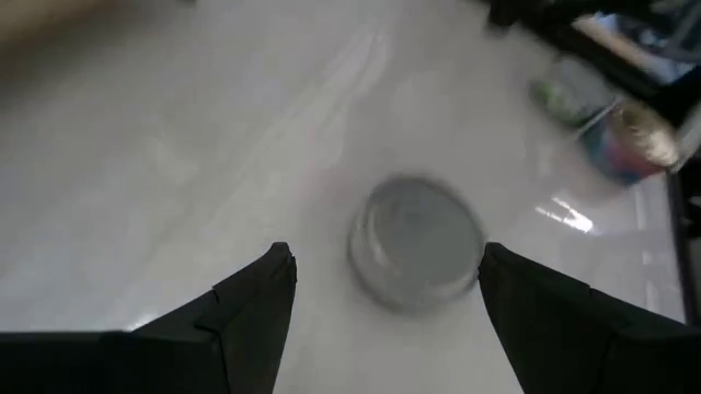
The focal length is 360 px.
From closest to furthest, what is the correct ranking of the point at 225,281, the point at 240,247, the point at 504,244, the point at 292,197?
1. the point at 225,281
2. the point at 240,247
3. the point at 292,197
4. the point at 504,244

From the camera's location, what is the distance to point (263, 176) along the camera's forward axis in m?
0.25

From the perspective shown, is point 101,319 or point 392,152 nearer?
point 101,319

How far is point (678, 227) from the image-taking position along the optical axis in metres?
0.38

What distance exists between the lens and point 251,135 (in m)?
0.26

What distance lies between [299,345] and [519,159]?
0.28 meters

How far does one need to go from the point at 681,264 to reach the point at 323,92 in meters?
0.39

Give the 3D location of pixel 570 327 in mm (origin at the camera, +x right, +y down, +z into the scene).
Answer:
(41, 24, 67)

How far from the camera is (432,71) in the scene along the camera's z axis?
1.238 ft

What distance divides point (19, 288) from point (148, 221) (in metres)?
0.06

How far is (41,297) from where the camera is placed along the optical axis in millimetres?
171

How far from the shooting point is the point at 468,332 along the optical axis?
239 mm

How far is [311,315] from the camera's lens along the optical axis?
211mm

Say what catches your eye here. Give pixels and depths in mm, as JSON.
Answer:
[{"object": "can", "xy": [415, 242], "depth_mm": 262}]

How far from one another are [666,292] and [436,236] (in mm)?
234

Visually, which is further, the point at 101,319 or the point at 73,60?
the point at 73,60

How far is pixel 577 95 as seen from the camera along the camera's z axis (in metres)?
0.38

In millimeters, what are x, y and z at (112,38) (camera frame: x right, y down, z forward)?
(-180, -121, 261)
